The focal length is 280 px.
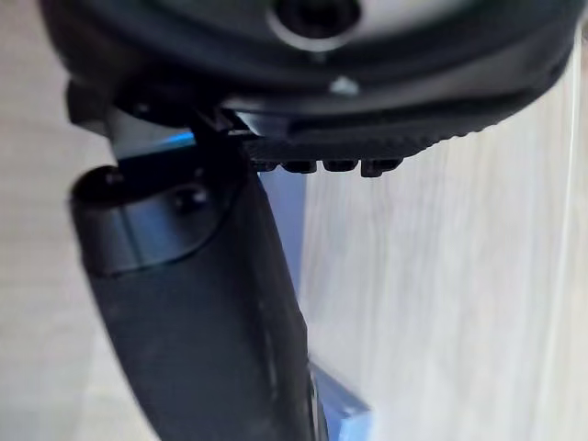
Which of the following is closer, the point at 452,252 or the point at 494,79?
the point at 494,79

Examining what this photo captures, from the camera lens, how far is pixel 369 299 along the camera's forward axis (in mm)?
252

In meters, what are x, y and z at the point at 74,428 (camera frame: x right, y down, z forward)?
(-0.255, 0.230, 0.310)

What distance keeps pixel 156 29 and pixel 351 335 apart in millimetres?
270

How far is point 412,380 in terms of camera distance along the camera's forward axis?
0.213m

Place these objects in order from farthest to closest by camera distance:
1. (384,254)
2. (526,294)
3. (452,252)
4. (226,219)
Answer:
(384,254) > (452,252) > (526,294) > (226,219)

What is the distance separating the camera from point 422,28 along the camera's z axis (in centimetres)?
3.8

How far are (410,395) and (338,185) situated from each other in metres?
0.196

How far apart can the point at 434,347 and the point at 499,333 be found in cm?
4.6

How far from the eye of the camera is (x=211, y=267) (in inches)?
1.61

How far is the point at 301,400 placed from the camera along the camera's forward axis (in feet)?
0.201

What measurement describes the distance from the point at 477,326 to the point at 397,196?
0.366 ft

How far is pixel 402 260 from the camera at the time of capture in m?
0.230

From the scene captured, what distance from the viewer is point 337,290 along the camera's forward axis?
0.283 m

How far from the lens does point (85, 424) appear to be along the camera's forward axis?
315 millimetres

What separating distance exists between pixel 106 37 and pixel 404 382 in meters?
0.258

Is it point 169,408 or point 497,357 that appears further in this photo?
point 497,357

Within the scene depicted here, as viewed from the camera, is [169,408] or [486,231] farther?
[486,231]

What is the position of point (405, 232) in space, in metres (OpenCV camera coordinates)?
(0.087, 0.006, 0.229)

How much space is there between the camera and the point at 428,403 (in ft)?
0.663

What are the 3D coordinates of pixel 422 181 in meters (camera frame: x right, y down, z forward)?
(0.097, -0.035, 0.221)

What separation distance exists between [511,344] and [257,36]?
20.9cm

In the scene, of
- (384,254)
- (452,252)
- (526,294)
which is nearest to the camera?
(526,294)
